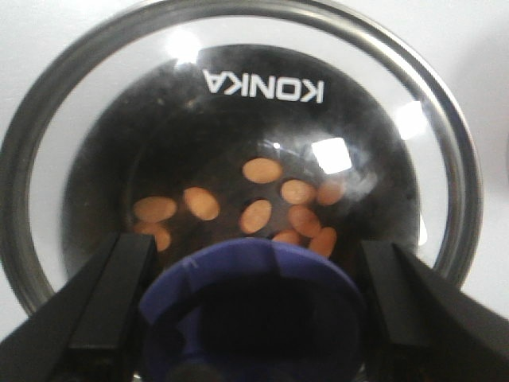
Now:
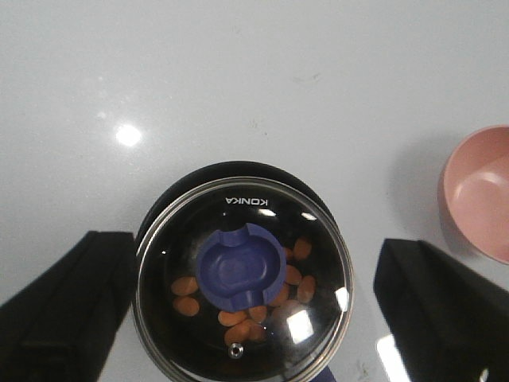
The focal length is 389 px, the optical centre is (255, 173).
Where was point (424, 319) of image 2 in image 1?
on the gripper
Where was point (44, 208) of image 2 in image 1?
out of view
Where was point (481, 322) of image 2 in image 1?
on the gripper
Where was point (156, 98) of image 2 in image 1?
out of view
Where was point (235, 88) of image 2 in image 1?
out of view
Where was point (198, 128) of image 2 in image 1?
out of view
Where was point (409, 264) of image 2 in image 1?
on the gripper
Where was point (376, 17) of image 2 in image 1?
out of view
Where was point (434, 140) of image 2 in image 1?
out of view
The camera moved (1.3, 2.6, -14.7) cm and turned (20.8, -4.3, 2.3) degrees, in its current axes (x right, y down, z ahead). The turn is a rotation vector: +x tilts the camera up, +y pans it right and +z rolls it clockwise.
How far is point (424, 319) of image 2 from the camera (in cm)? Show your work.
In image 1: it moves with the camera, so can't triangulate
Depth by eye ≈ 8.1 cm
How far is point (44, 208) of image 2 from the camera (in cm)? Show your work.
In image 1: out of view, so can't triangulate
Depth by eye ≈ 40.9 cm
